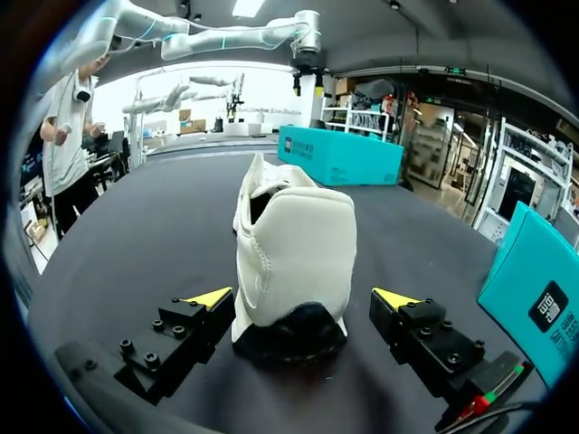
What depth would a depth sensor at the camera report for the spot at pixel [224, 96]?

183.1cm

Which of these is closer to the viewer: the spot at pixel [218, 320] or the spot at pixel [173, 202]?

The spot at pixel [218, 320]

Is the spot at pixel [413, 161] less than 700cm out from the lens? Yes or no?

Yes

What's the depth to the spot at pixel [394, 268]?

22.0cm

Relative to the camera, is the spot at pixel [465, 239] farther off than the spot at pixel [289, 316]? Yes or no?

Yes

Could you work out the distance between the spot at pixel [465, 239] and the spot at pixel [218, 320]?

47.4cm

